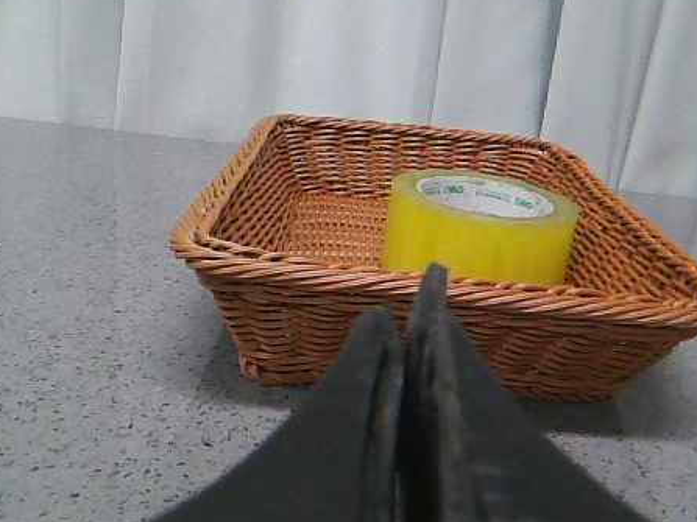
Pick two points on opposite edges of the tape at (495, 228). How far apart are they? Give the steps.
Physical size ≈ 10.5 cm
Opposite edges: (386, 215), (571, 235)
Size in pixels = √((571 - 386)² + (235 - 215)²) = 186 px
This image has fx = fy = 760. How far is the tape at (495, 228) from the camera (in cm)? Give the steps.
Depth = focal length · physical size / size in pixels = 760 · 10.5 / 186 = 42.9 cm
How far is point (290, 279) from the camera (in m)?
0.29
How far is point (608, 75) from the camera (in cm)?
78.2
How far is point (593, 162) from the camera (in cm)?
81.1
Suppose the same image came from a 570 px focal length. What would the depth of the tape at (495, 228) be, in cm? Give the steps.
Depth = focal length · physical size / size in pixels = 570 · 10.5 / 186 = 32.2 cm
